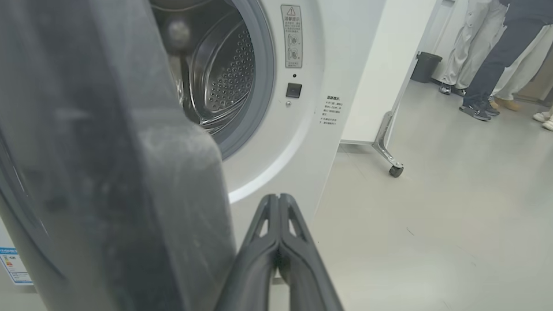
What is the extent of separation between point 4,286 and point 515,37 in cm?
292.5

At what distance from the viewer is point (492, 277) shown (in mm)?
775

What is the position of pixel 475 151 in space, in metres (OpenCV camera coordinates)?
(1.097, -0.020, 1.558)

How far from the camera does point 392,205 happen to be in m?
1.003

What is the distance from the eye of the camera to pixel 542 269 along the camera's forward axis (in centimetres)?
83.4

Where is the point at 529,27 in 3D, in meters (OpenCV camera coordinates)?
(1.782, -0.904, 1.952)

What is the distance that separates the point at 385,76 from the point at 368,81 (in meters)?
0.072

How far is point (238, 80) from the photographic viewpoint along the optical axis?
0.406 m

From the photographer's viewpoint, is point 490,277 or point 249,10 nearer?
point 249,10

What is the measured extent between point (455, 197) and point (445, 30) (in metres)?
2.744

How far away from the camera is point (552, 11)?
183.9cm

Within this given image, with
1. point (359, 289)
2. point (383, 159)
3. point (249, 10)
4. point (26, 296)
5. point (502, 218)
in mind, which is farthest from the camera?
point (383, 159)

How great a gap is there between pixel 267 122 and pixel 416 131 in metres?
1.542

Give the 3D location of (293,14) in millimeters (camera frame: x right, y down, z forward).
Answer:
(20, -171, 349)

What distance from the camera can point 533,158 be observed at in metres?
1.617

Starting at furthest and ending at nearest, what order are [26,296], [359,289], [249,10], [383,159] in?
[383,159], [359,289], [26,296], [249,10]

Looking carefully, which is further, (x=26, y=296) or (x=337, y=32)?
(x=26, y=296)

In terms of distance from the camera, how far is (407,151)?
1423 millimetres

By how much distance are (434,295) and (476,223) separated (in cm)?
43.4

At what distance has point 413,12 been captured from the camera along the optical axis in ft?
3.314

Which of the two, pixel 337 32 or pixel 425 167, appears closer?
pixel 337 32

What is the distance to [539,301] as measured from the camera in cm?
72.3

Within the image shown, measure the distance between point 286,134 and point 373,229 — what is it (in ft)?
1.919
